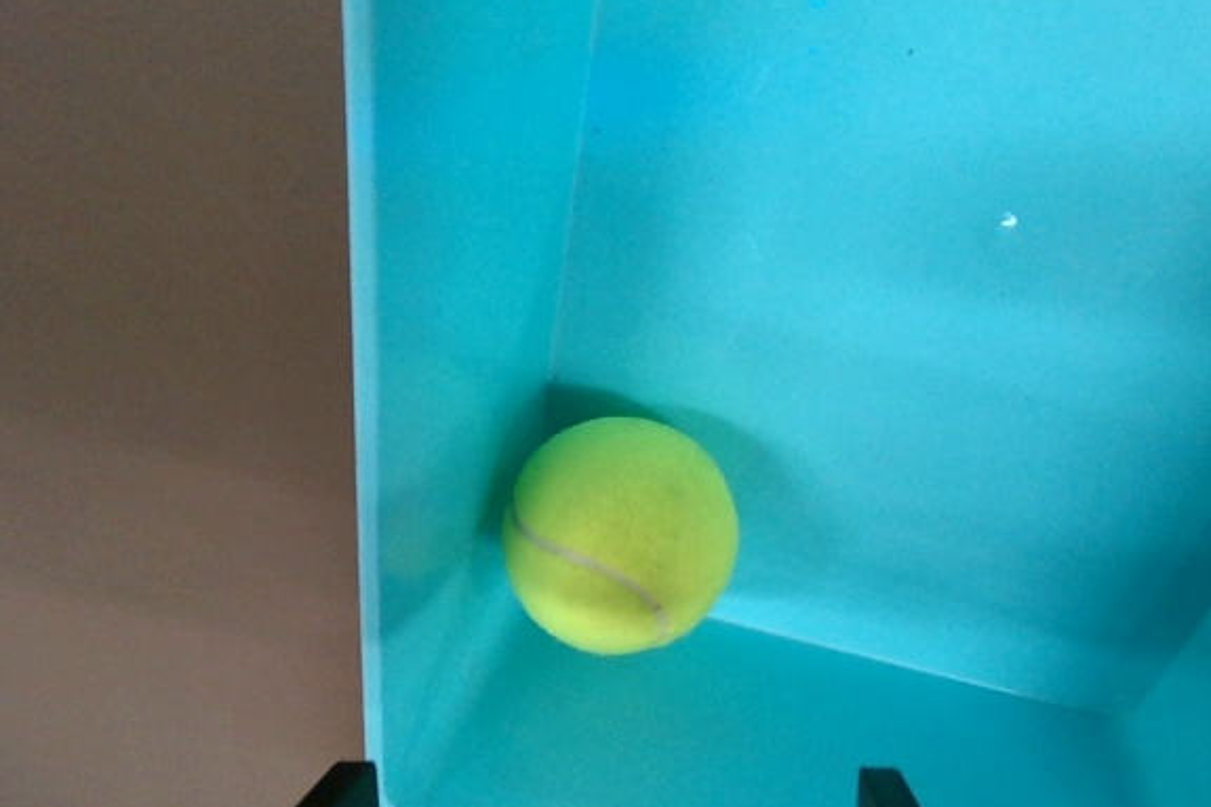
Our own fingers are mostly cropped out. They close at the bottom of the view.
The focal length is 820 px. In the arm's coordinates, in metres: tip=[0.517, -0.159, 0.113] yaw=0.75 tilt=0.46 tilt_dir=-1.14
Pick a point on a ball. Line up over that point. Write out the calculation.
Ball: pixel (620, 532)
Spot straight below the gripper: (667, 605)
Gap right in the image ≈ -0.012 m
Gap up in the image ≈ 0.019 m
Image right, in the arm's axes = (cos(yaw), sin(yaw)) = (cos(0.75), sin(0.75)) = (0.732, 0.682)
Image up, in the arm's axes = (-sin(yaw), cos(yaw)) = (-0.682, 0.732)
Move = gap right × image right + gap up × image up = -0.012 × (0.732, 0.682) + 0.019 × (-0.682, 0.732) = (-0.022, 0.006) m
Goal = tip + move = (0.517, -0.159) + (-0.022, 0.006) = (0.495, -0.153) m
Distance to move = √((-0.022)² + 0.006²) = 0.023 m
Lined up before the move (within 0.02 m)? 0.023 ≥ 0.02, so no
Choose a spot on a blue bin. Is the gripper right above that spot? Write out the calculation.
Blue bin: pixel (976, 262)
Spot straight below the gripper: (667, 605)
Gap right in the image ≈ 0.075 m
Gap up in the image ≈ 0.075 m
Image right, in the arm's axes = (cos(yaw), sin(yaw)) = (cos(0.75), sin(0.75)) = (0.732, 0.682)
Image up, in the arm's axes = (-sin(yaw), cos(yaw)) = (-0.682, 0.732)
Move = gap right × image right + gap up × image up = 0.075 × (0.732, 0.682) + 0.075 × (-0.682, 0.732) = (0.004, 0.106) m
Goal = tip + move = (0.517, -0.159) + (0.004, 0.106) = (0.521, -0.053) m
Distance to move = √(0.004² + 0.106²) = 0.106 m
Lined up (within 0.02 m)? 0.106 ≥ 0.02, so no
